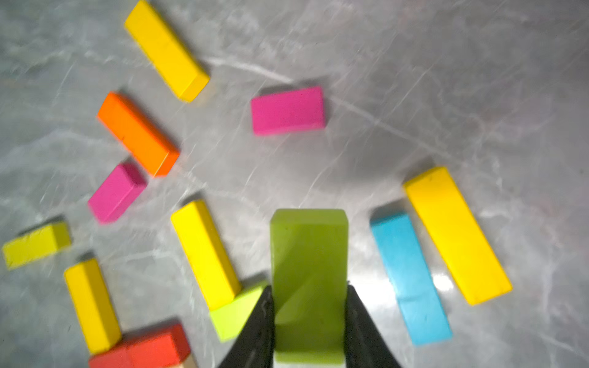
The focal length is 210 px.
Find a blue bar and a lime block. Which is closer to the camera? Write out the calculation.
Blue bar: pixel (411, 281), depth ≈ 15.2 cm
Lime block: pixel (309, 242), depth ≈ 7.7 cm
Comparison: 7.7 < 15.2
Closer: lime block
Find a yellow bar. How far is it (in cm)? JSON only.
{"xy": [456, 236], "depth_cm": 14.6}
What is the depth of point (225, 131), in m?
0.194
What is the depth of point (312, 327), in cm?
8.1
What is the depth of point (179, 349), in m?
0.209
